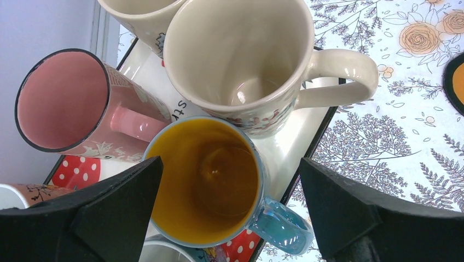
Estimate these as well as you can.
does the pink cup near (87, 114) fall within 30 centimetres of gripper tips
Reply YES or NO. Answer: YES
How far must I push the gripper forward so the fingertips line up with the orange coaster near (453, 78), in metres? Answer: approx. 0.117 metres
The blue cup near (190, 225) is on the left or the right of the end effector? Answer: left
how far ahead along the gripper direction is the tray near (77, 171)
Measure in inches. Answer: approx. 2.8 inches
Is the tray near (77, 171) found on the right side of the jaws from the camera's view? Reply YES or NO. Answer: NO
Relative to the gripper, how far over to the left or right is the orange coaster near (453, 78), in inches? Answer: right 9.0 inches
